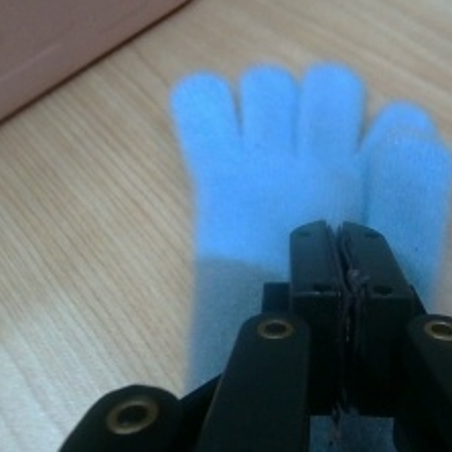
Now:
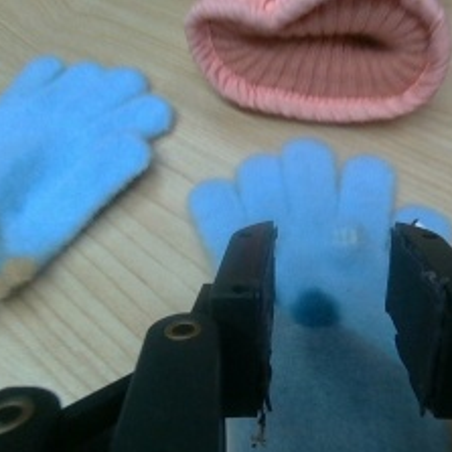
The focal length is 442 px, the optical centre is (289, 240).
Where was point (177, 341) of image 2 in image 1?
on the gripper
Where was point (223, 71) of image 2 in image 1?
out of view
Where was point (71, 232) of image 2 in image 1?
out of view
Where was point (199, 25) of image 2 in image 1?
out of view
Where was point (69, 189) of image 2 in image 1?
out of view
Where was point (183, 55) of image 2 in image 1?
out of view
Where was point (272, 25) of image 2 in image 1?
out of view
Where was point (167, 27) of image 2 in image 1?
out of view
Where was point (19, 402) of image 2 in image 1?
on the gripper
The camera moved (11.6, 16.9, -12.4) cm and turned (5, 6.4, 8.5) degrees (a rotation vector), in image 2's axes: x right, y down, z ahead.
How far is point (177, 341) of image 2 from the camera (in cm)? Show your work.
In image 1: it moves with the camera, so can't triangulate
Estimated depth ≈ 6.8 cm
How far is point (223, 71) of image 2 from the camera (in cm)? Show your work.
In image 1: out of view, so can't triangulate
Estimated depth ≈ 17.6 cm
